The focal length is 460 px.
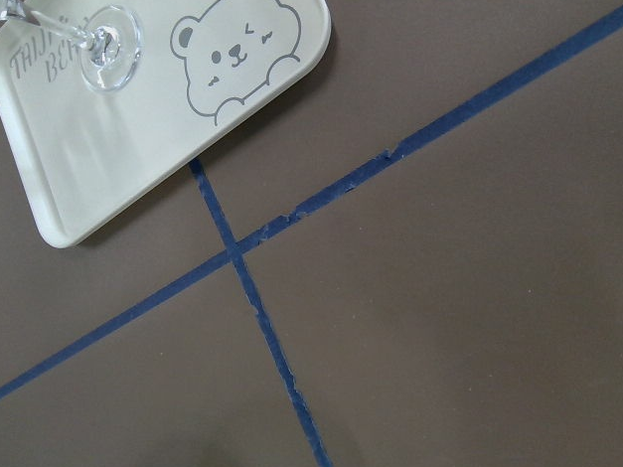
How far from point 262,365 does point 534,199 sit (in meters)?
0.20

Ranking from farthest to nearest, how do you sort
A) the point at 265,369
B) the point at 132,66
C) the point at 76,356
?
the point at 76,356 > the point at 132,66 > the point at 265,369

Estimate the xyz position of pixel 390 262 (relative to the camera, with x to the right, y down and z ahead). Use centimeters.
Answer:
(4.9, 1.8, 28.3)

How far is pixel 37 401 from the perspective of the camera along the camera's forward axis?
0.43 m

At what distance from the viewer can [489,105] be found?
259mm

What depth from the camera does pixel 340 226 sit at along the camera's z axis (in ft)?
0.98

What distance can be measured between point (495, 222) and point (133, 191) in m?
0.27

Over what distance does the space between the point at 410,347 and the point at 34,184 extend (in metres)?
0.36

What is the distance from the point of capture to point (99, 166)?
1.269ft

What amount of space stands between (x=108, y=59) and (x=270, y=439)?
324mm

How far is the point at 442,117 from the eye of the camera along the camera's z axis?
0.884 feet

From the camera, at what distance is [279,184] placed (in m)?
0.32

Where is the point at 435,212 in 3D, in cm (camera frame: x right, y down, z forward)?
(7.4, -1.3, 27.2)

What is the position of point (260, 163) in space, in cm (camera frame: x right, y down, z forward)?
(-3.6, -4.9, 32.2)

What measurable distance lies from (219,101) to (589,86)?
0.23 meters

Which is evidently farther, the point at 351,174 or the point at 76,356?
the point at 76,356

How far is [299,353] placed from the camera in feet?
1.02

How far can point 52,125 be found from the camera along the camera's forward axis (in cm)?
41.3

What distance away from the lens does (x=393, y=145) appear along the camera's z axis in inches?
11.10

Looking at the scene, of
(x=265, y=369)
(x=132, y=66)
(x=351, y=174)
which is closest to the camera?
(x=351, y=174)

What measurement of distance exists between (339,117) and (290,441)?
0.722 ft

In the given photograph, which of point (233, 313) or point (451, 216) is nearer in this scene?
point (451, 216)

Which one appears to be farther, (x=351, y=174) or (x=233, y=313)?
(x=233, y=313)
